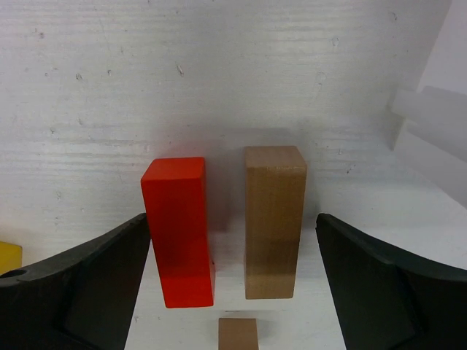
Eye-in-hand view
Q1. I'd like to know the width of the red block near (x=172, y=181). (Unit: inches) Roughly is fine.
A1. ~1 in

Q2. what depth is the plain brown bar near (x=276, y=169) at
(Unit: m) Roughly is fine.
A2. ~0.11 m

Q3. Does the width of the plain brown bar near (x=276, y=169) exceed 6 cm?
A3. no

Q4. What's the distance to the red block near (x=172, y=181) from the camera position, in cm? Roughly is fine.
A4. ~12 cm

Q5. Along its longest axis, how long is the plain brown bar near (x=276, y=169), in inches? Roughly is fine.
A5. ~3 in

